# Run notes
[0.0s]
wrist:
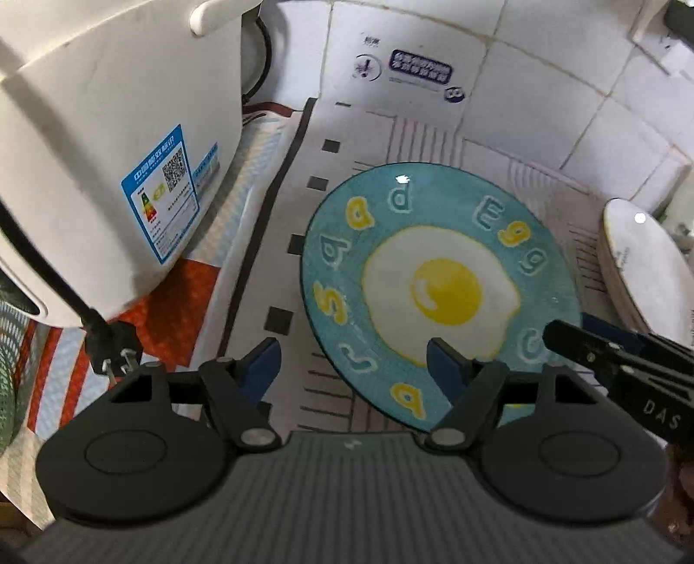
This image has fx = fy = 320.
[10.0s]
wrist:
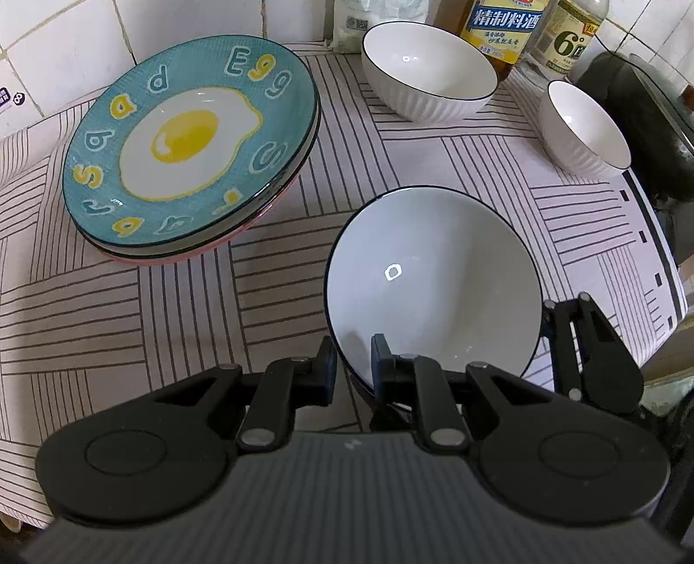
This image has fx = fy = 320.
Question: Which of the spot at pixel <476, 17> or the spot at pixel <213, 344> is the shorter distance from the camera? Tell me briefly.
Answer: I'd say the spot at pixel <213, 344>.

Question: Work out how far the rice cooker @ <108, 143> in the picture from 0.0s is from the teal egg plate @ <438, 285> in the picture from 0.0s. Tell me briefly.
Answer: That's roughly 20.2 centimeters.

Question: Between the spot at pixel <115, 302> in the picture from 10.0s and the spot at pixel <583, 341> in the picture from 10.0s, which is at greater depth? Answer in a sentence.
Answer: My answer is the spot at pixel <115, 302> in the picture from 10.0s.

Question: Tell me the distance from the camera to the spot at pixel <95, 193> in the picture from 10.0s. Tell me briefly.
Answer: The depth is 17.6 centimeters.

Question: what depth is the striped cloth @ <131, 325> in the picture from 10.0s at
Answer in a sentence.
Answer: The striped cloth @ <131, 325> in the picture from 10.0s sits about 18.4 centimeters away.

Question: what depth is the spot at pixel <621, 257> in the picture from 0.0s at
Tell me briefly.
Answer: I'd estimate 24.7 centimeters.

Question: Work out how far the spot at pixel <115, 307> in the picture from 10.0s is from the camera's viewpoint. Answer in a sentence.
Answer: The camera is 18.6 centimeters from the spot at pixel <115, 307> in the picture from 10.0s.

